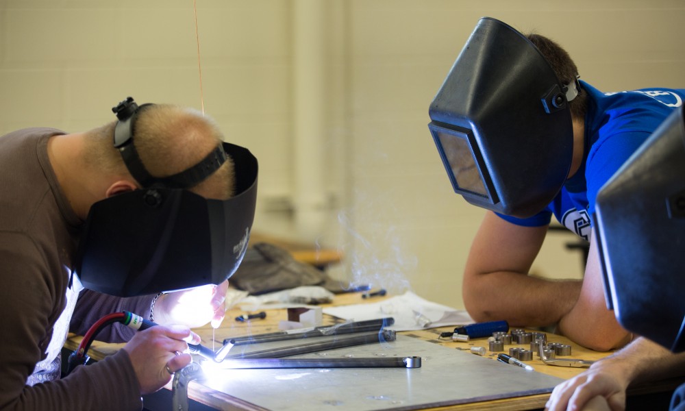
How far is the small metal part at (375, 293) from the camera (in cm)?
289.3
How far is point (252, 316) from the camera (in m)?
2.65
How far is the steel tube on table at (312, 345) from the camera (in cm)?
233.6
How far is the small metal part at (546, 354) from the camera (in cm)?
224.0
